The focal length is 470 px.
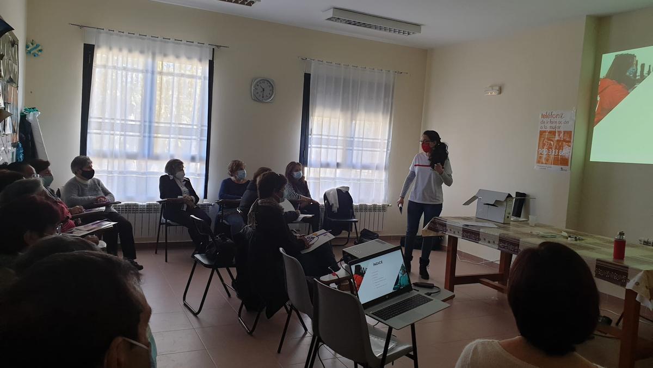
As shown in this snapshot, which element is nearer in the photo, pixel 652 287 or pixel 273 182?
pixel 652 287

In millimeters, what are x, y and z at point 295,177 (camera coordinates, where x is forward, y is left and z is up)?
(6059, 398, 85)

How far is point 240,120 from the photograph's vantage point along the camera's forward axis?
241 inches

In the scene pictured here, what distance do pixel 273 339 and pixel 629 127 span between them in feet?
13.2

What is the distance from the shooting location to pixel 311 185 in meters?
6.54

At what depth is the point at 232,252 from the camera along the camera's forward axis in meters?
3.80

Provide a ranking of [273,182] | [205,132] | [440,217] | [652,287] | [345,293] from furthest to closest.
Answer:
[205,132]
[440,217]
[273,182]
[652,287]
[345,293]

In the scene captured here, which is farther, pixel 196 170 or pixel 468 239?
pixel 196 170

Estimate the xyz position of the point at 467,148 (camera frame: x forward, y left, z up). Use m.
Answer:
(6.48, -1.95, 0.49)

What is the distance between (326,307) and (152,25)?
181 inches

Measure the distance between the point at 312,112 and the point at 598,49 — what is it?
3453 millimetres

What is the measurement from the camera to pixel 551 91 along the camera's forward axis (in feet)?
17.4

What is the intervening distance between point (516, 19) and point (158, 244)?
4.93m

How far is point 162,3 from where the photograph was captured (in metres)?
5.59

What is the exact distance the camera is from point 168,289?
4.32 metres

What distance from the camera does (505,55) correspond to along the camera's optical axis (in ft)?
19.5

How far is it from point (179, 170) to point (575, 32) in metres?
4.69

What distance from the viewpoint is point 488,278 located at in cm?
477

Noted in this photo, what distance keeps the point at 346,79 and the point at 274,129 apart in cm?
127

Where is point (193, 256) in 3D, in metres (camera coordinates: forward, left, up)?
(4.01, 1.14, -0.62)

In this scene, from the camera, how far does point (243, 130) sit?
6.15 m

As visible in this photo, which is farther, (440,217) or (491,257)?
(491,257)

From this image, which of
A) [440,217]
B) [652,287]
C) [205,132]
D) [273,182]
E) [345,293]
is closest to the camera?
[345,293]
